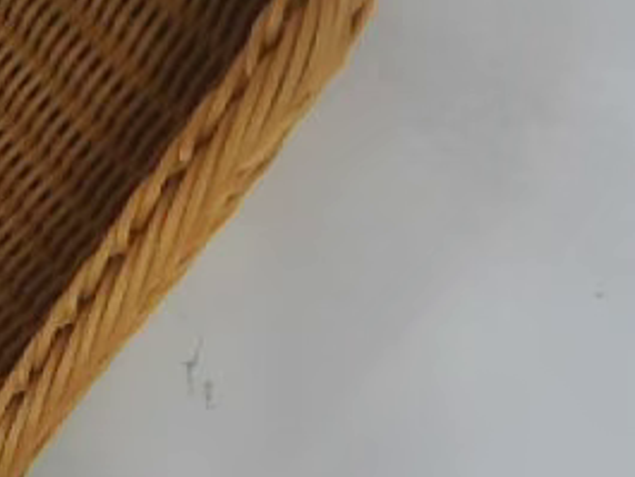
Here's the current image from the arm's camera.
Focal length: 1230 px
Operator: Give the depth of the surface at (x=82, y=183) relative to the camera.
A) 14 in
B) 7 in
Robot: A
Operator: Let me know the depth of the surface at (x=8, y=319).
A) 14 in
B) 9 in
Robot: A
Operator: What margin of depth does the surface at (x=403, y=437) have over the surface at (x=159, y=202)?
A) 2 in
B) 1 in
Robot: A
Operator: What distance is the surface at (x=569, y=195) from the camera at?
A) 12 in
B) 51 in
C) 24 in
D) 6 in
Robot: A
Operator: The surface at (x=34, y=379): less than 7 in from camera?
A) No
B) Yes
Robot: A
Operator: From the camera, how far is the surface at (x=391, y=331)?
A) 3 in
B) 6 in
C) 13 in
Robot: C
